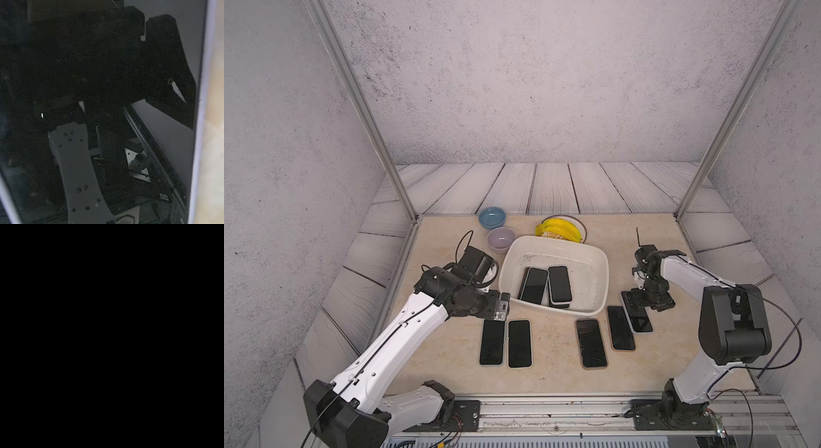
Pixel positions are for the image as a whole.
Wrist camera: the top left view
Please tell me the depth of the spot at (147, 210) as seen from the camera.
13.0 centimeters
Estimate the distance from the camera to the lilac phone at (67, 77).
9.4 centimeters
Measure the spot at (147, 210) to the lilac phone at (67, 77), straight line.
7.4 centimeters
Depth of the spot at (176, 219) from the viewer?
13.4 centimeters
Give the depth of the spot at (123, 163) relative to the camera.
11.5 centimeters
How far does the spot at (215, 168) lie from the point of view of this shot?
12.3 centimeters
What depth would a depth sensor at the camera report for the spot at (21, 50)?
8.8 centimeters
